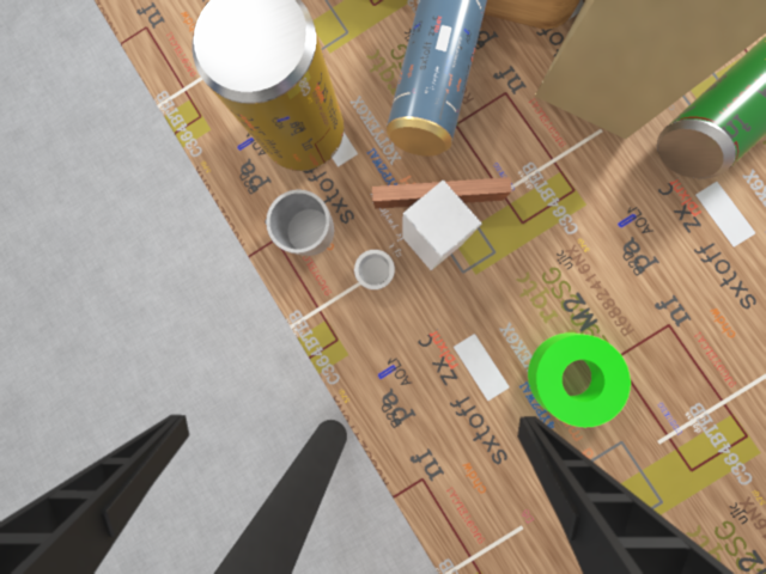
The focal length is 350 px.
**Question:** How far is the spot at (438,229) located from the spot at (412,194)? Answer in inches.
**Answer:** 2.8

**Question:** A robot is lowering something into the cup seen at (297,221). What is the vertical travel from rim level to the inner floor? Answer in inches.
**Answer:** 1.4

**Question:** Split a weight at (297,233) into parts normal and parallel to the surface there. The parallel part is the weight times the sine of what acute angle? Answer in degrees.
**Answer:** 0

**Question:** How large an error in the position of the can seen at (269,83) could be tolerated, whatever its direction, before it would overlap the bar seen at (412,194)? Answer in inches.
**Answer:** 1.9

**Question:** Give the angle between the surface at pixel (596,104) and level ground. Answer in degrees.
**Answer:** 90

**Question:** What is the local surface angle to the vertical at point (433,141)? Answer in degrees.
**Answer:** 0

